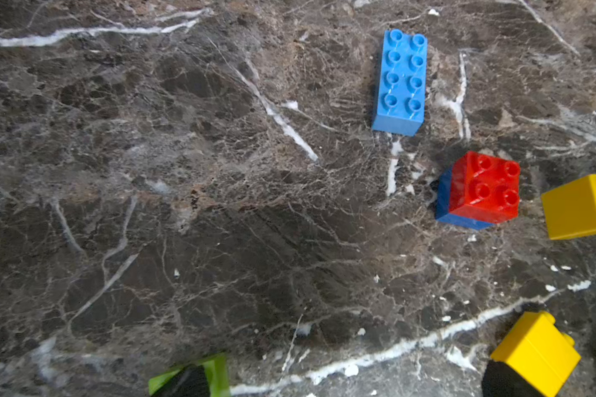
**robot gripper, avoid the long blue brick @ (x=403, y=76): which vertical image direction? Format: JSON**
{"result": "down"}

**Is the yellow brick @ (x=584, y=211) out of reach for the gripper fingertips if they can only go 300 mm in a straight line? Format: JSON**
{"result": false}

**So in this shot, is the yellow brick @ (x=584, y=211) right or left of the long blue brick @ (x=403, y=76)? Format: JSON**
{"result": "right"}

